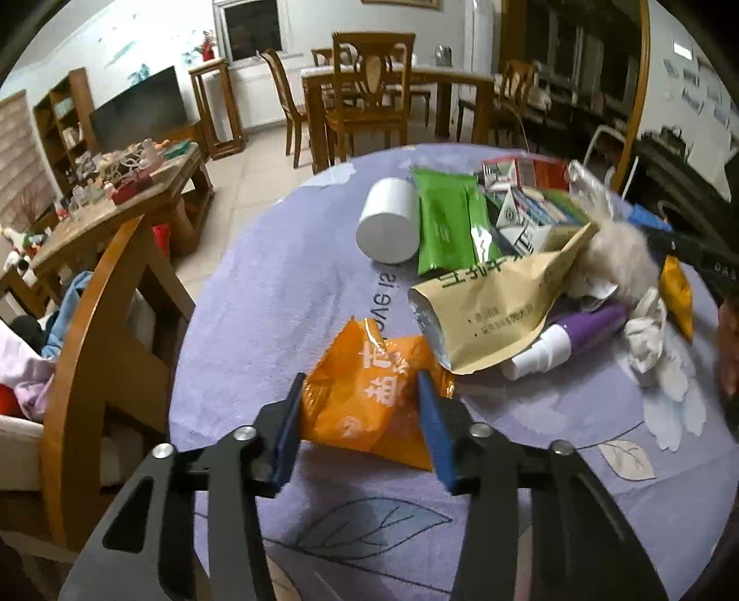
Could you check which is nearer to the camera, pixel (257, 268) or pixel (388, 109)? Tell me briefly. Between pixel (257, 268) and pixel (388, 109), the one closer to the camera is pixel (257, 268).
What's the camera depth reading for pixel (214, 516) (cm)? Tell me briefly. Measured from the camera, pixel (214, 516) is 4.4 centimeters away.
closer one? pixel (543, 303) / pixel (153, 283)
Tell me briefly. Comparing how far pixel (543, 303) and pixel (153, 283) are from the camera, the nearer is pixel (543, 303).
If I'm looking through this camera, how far away is pixel (280, 418) (cm)? Tell me briefly. Relative to the camera, pixel (280, 418) sits at a depth of 8.4 centimeters.
Quick one: depth of pixel (561, 114) (cm)? Tell me briefly. Seen from the camera, pixel (561, 114) lies at a depth of 193.0 centimeters.
Tell me the distance between pixel (257, 268) and pixel (214, 516). Measure in cm. Tell me briefly. From pixel (257, 268) to pixel (214, 516) it is 17.5 centimeters.
